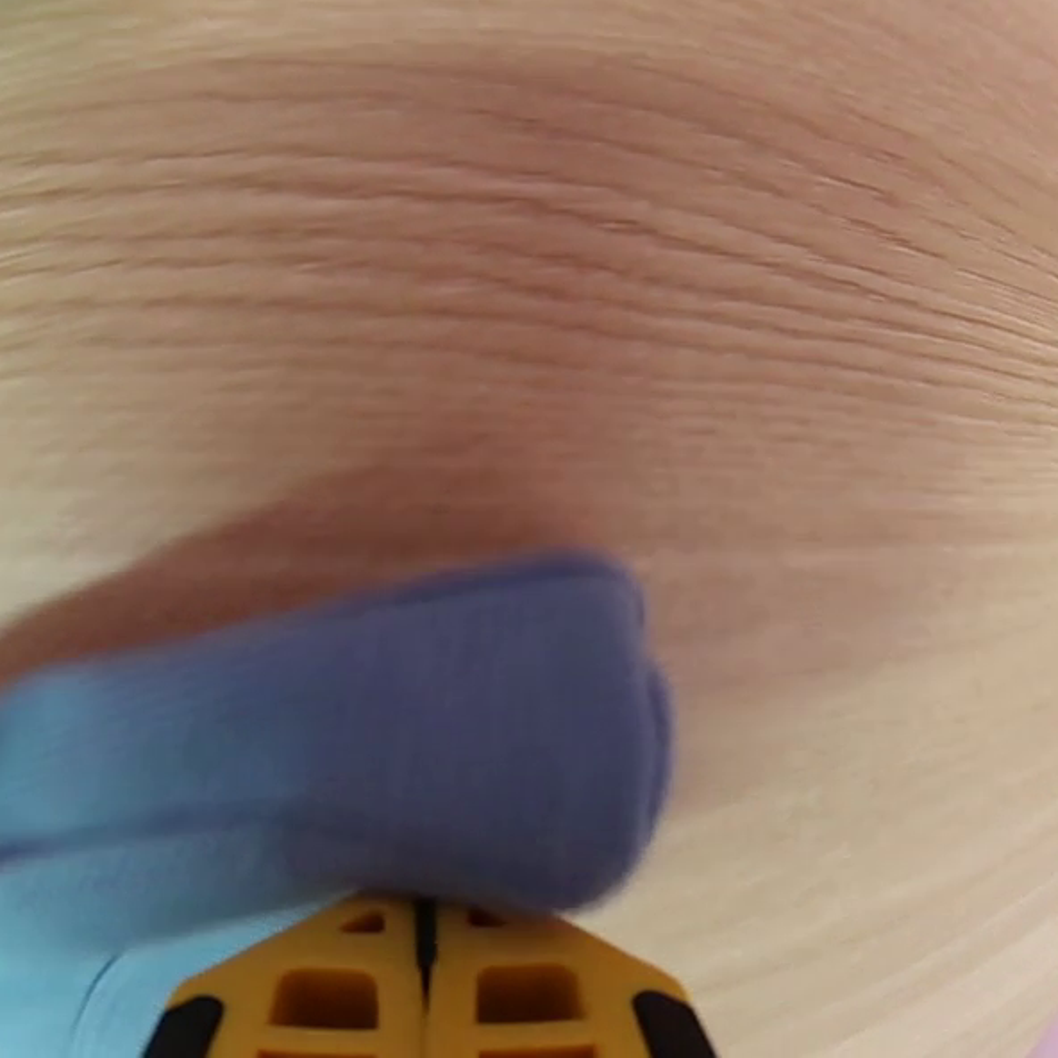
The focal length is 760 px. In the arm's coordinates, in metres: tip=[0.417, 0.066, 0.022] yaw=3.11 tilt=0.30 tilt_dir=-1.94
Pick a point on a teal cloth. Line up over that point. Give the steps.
Teal cloth: at (394, 740)
Going straight down, the gripper lands at: (427, 869)
Gap right in the image ≈ -0.006 m
Gap up in the image ≈ 0.027 m
Image right, in the arm's axes = (cos(yaw), sin(yaw)) = (cos(3.11), sin(3.11)) = (-1.000, 0.032)
Image up, in the arm's axes = (-sin(yaw), cos(yaw)) = (-0.032, -1.000)
Move = gap right × image right + gap up × image up = -0.006 × (-1.000, 0.032) + 0.027 × (-0.032, -1.000) = (0.005, -0.027) m
New position = tip + move = (0.417, 0.066) + (0.005, -0.027) = (0.422, 0.039) m
Length of the move = √(0.005² + (-0.027)²) = 0.027 m
Lined up to begin with (within 0.02 m)? 0.027 ≥ 0.02, so no
